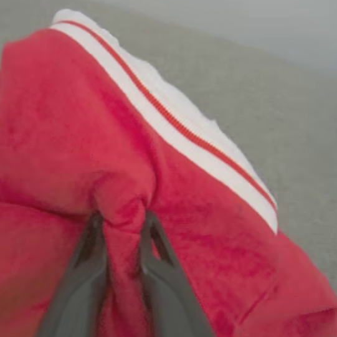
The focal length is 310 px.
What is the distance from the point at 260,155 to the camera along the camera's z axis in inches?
9.32

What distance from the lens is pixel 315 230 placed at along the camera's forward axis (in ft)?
0.734

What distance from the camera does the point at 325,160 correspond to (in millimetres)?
257

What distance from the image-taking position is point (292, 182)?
0.774ft

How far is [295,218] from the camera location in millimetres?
223

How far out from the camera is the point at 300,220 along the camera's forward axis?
22.3cm
